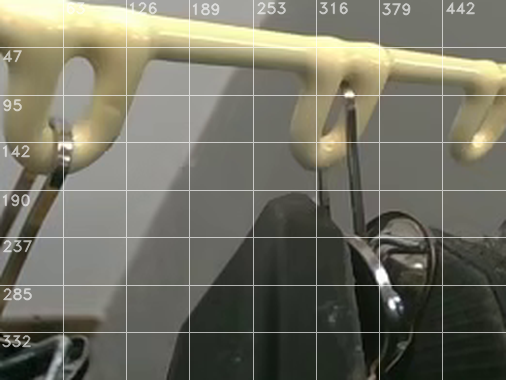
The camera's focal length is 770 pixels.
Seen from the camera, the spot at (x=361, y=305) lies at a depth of 3.4 in.
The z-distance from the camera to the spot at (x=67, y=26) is 3.7 in.
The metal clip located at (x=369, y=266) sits 3.5 in from the camera.
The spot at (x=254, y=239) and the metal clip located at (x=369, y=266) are 0.5 in apart.
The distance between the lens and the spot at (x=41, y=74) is 3.7 in.
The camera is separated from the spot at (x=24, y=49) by 3.6 in.
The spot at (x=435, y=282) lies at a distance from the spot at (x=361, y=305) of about 0.4 in.
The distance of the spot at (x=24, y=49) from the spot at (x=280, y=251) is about 1.6 in.
